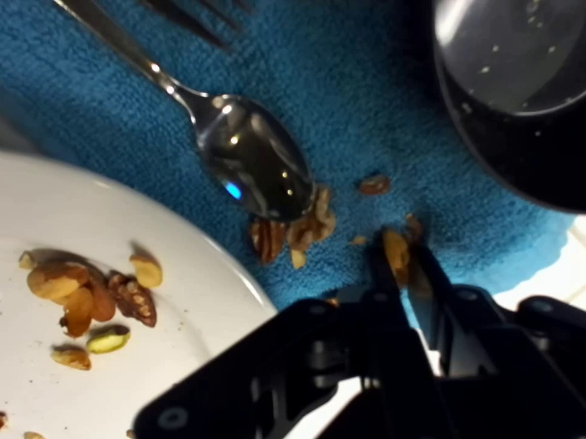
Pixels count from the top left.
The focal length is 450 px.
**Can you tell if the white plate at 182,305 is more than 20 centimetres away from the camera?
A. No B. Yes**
A

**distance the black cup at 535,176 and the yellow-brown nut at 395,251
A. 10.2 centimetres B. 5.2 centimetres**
B

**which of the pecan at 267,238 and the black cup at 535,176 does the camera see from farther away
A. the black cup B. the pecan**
B

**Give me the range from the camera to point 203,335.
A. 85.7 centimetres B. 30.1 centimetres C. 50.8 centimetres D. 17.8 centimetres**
D

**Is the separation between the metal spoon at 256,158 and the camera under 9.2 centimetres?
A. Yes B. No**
B

